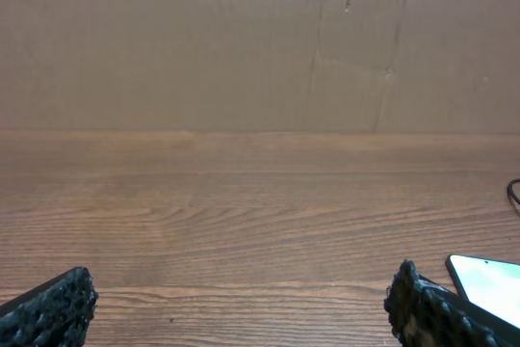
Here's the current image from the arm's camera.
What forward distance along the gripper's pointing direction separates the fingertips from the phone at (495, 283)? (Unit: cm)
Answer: The approach depth from the fingertips to the phone at (495, 283) is about 15.4 cm.
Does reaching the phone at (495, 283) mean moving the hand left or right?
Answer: The phone at (495, 283) is positioned to the gripper's right.
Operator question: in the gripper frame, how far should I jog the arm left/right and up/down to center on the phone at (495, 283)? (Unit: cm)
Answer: To line the gripper up with the phone at (495, 283) in its own frame, it should move 24.3 cm to the right and 15.7 cm down.
